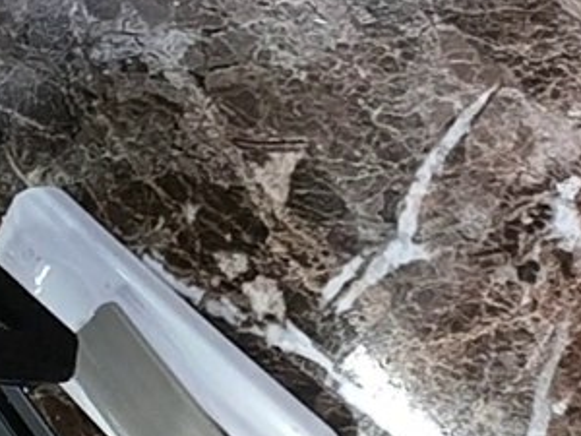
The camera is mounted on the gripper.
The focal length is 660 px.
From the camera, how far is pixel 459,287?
16.7 cm

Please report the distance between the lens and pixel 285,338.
18.5 cm

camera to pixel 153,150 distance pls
19.9 cm

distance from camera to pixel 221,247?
19.2 cm

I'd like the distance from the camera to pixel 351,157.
17.6 cm

